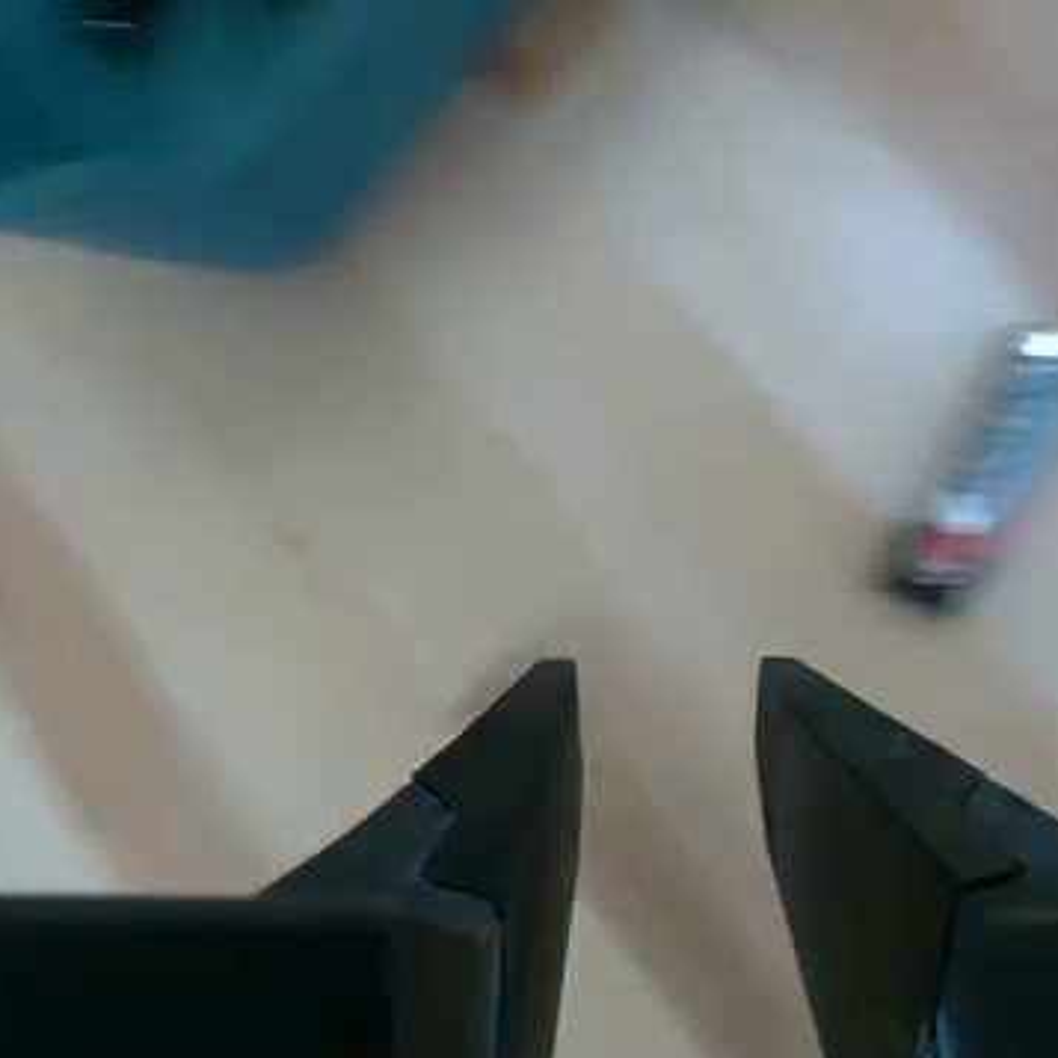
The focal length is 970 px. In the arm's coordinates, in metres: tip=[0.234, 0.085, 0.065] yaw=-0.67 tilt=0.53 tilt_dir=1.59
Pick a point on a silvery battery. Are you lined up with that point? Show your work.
Silvery battery: pixel (985, 469)
Where the gripper would land: (761, 662)
Gap right in the image ≈ 0.037 m
Gap up in the image ≈ 0.033 m
Image right, in the arm's axes = (cos(yaw), sin(yaw)) = (cos(-0.67), sin(-0.67)) = (0.784, -0.621)
Image up, in the arm's axes = (-sin(yaw), cos(yaw)) = (0.621, 0.784)
Move = gap right * image right + gap up * image up = 0.037 * (0.784, -0.621) + 0.033 * (0.621, 0.784) = (0.050, 0.003) m
New position = tip + move = (0.234, 0.085) + (0.050, 0.003) = (0.284, 0.088) m
Length of the move = sqrt(0.050^2 + 0.003^2) = 0.050 m
Lined up (within 0.02 m)? 0.050 >= 0.02, so no
